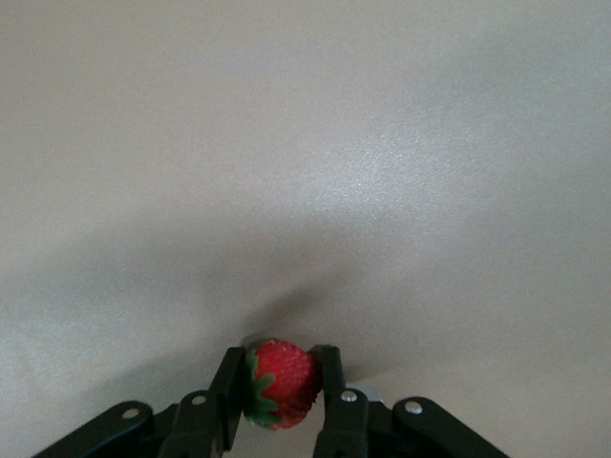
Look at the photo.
Operator: How much distance separates the camera from the spot at pixel column 220, row 166? [mm]
Robot: 162 millimetres
Operator: The spot at pixel column 313, row 166 — depth? [mm]
Robot: 162 millimetres
Operator: What depth would a depth sensor at the camera report for the spot at pixel column 81, row 261? [mm]
Robot: 162 millimetres
